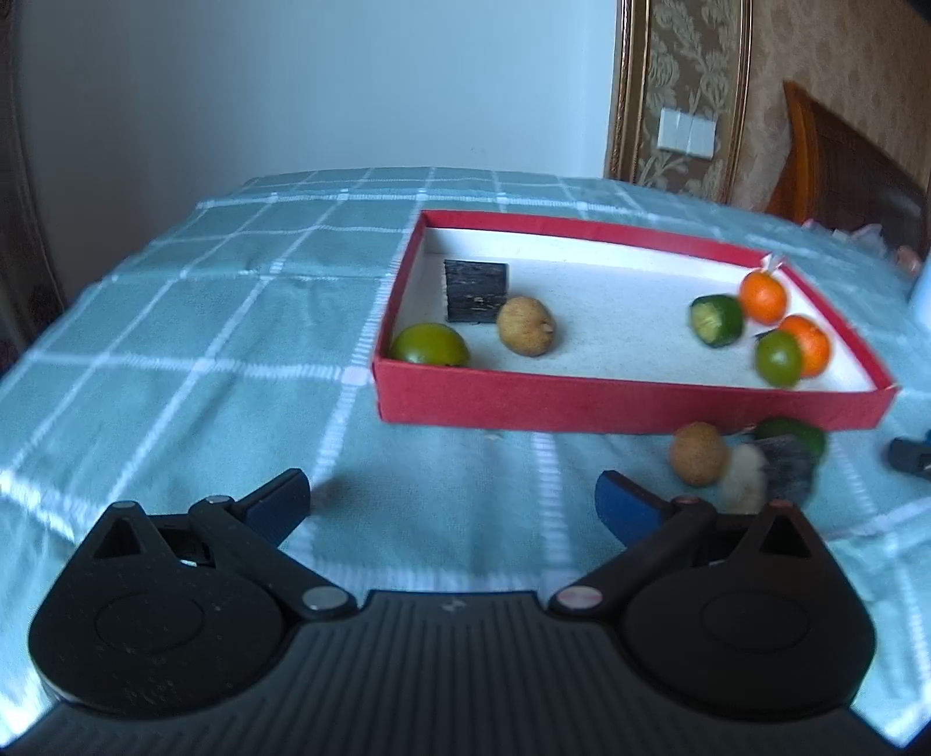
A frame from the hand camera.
Set the gripper width for the dark block @ 475,290: how wide is it (millimetres)? No need to be exact. Number only. 32
The red tray @ 582,400 is how far from the camera (millimetres)? No need to be exact. Number only. 167
the dark block @ 475,290 vs the green fruit @ 429,343, which is further away dark block
what is distance of the brown fruit @ 696,454 to the camera
(in millimetres) No need to be exact. Number only. 151
